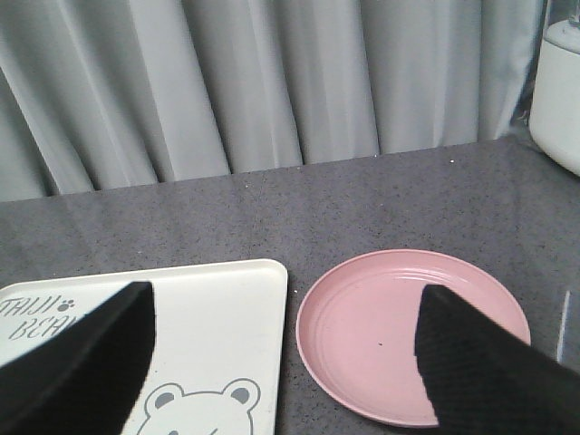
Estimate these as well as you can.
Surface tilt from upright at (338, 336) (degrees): 86
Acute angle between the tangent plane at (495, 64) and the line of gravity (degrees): 2
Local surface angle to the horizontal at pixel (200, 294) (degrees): 2
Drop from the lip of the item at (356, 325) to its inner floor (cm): 2.2
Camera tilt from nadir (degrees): 57
